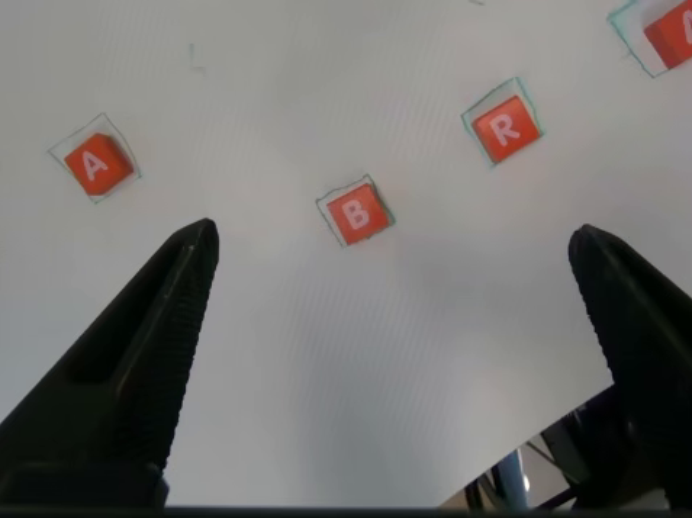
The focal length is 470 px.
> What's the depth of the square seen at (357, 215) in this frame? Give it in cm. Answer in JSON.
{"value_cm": 29.7}
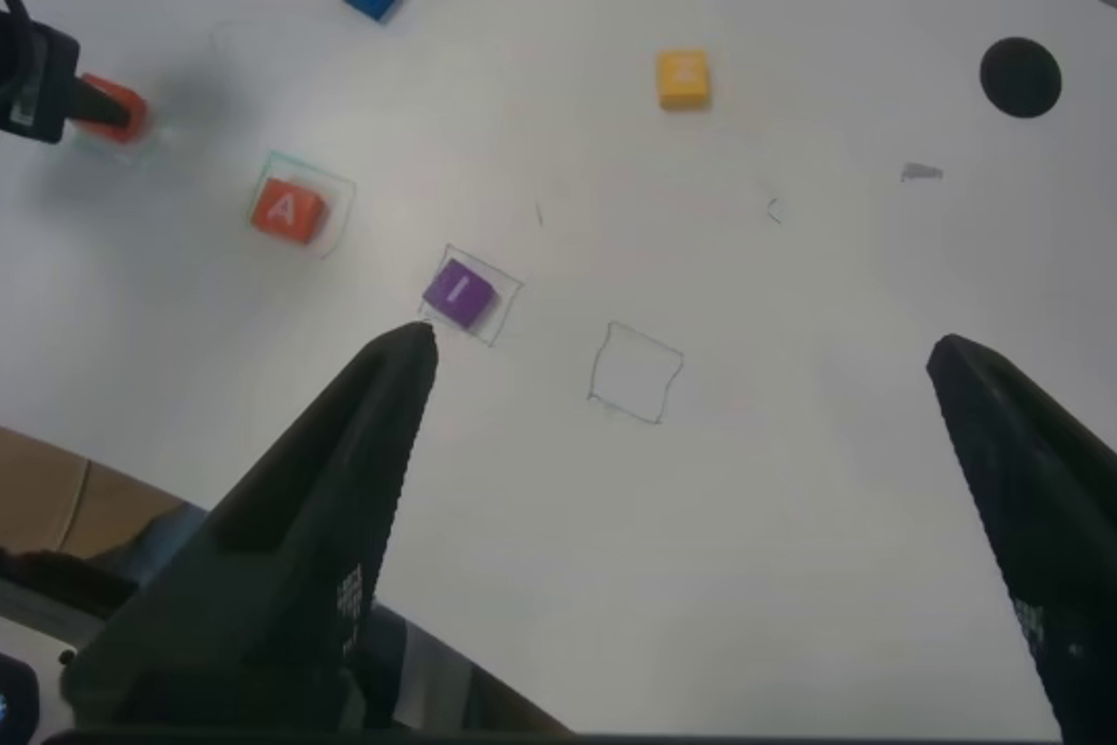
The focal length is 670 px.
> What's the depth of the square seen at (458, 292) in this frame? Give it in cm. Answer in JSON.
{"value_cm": 39.4}
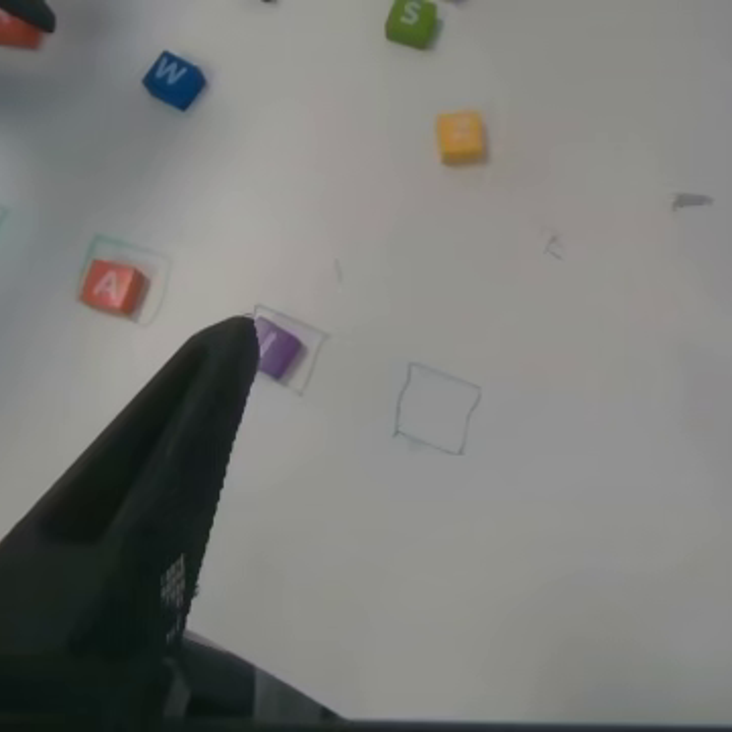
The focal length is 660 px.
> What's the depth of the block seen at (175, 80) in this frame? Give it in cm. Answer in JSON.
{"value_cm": 45.4}
